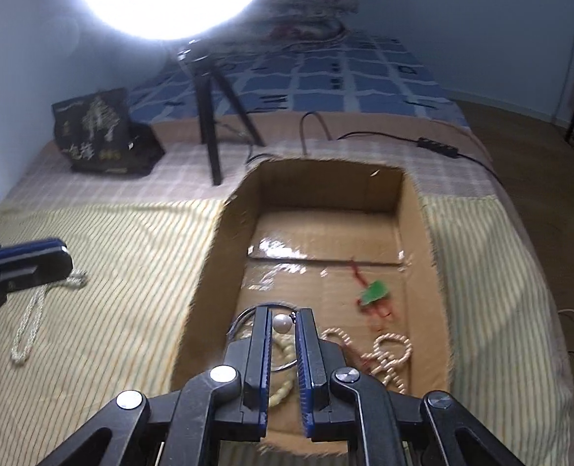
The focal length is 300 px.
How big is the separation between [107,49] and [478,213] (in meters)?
1.090

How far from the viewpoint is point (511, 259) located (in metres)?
0.274

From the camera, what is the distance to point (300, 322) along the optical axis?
0.110 metres

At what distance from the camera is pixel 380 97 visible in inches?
25.12

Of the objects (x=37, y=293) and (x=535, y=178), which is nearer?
(x=37, y=293)

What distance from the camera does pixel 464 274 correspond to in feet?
0.894

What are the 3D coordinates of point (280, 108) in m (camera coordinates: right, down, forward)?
(-0.013, -0.267, 0.612)

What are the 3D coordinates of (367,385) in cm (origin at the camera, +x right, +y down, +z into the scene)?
(2.3, 4.3, 7.6)

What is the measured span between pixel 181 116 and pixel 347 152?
1.320 feet

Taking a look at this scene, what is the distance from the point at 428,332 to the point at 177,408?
7.68 inches

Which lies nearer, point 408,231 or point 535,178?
point 408,231

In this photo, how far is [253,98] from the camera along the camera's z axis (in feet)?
2.209

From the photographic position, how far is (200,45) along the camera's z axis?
0.337 meters

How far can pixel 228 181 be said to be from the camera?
1.372ft

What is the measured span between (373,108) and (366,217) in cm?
36.6

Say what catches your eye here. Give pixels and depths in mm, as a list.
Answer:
- open cardboard box [202, 278]: 225 mm

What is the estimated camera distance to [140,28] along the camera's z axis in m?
0.294

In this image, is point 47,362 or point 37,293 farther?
point 37,293
